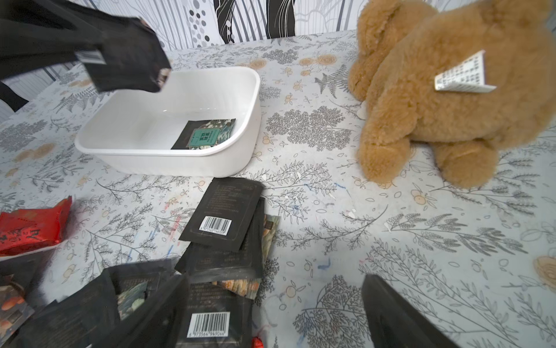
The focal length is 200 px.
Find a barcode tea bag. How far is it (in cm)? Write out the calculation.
Location: (219, 222)
Edges: (208, 245), (235, 177)
Apparent size = √((235 − 208)² + (245 − 177)²) = 73 px
Real size ≈ 8.3 cm
Distance = focal length × real size ÷ apparent size = 200 × 8.3 ÷ 73 = 22.7 cm
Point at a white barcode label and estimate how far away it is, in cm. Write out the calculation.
Location: (207, 324)
Edges: (189, 325), (228, 324)
Apparent size = √((228 − 189)² + (325 − 324)²) = 39 px
Real size ≈ 3.6 cm
Distance = focal length × real size ÷ apparent size = 200 × 3.6 ÷ 39 = 18.5 cm
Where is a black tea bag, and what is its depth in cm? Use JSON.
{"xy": [209, 265], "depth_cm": 19.4}
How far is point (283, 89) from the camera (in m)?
0.36
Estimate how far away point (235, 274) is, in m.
0.19
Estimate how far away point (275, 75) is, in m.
0.40
